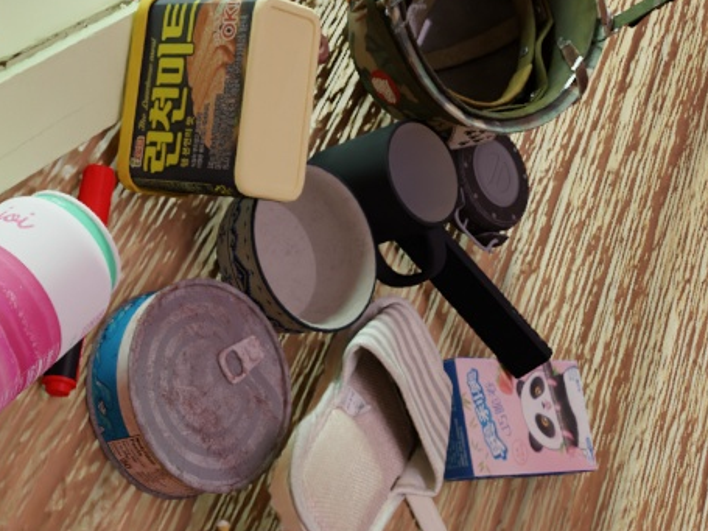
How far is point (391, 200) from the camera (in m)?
0.981
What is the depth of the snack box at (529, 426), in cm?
108.8
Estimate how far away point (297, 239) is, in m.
0.930
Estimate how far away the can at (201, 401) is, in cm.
88.2
